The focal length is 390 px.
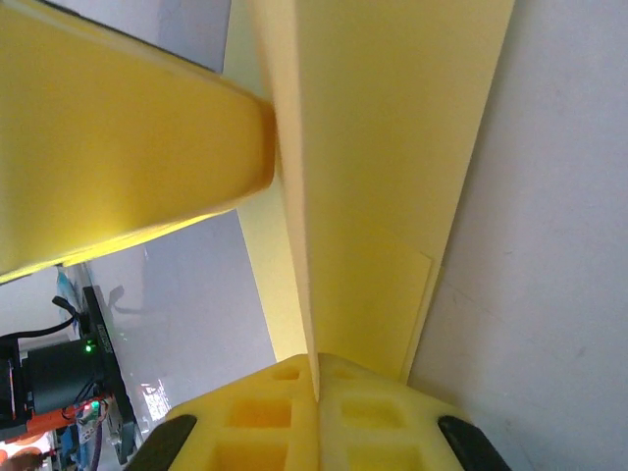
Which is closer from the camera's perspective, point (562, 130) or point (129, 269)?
point (562, 130)

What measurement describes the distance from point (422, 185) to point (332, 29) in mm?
38

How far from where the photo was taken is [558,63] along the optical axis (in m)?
0.053

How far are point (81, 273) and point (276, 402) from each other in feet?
1.629

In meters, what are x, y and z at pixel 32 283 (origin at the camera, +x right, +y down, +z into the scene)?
(-0.459, 0.078, 0.627)

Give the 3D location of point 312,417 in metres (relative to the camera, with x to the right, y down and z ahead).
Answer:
(0.000, 0.030, 0.064)

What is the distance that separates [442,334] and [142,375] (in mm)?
267

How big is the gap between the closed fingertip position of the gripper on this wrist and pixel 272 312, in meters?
0.033

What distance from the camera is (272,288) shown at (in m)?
0.121

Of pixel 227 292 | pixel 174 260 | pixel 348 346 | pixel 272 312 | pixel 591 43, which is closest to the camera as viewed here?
pixel 591 43

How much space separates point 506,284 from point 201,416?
0.055 metres

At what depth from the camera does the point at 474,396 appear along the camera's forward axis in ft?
0.225

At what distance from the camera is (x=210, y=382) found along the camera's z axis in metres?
0.172

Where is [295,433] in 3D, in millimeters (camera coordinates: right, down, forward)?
(-3, 31, 59)

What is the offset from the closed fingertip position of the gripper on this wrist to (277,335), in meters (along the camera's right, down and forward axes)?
(-0.012, -0.002, 0.027)

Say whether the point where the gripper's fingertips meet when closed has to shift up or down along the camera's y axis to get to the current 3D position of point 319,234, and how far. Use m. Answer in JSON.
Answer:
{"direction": "up", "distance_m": 0.034}

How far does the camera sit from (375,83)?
0.075 m

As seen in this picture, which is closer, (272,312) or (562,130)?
(562,130)

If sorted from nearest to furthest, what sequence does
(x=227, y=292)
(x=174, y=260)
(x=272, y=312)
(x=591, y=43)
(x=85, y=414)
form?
(x=591, y=43), (x=272, y=312), (x=227, y=292), (x=174, y=260), (x=85, y=414)

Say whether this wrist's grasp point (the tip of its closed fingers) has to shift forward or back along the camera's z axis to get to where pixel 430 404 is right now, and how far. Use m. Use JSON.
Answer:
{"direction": "back", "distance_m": 0.027}

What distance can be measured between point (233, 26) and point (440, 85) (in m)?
0.082

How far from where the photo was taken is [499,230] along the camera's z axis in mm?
62

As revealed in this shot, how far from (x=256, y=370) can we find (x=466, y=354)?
85 mm

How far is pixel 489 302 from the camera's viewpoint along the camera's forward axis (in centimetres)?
6.5

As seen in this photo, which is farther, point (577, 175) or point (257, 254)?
point (257, 254)

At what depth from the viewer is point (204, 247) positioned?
0.533 feet

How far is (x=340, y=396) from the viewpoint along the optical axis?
0.231 feet
